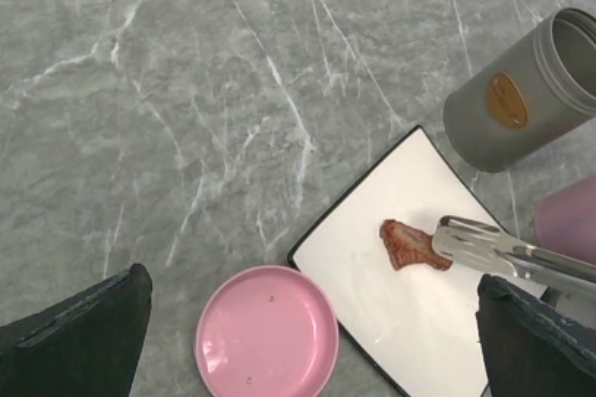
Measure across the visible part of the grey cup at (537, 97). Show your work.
Real size ~ 9.6 cm
Edge pixels: (506, 52), (562, 134)
Size in pixels = sqrt((562 - 506)**2 + (134 - 52)**2) = 99 px
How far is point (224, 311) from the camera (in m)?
0.435
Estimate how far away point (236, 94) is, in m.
0.518
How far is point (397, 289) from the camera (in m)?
0.517
